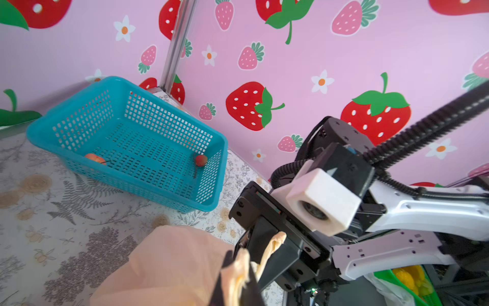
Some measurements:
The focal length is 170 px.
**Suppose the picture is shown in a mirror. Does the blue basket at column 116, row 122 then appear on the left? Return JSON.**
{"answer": "no"}

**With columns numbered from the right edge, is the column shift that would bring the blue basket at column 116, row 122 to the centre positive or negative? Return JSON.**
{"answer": "negative"}

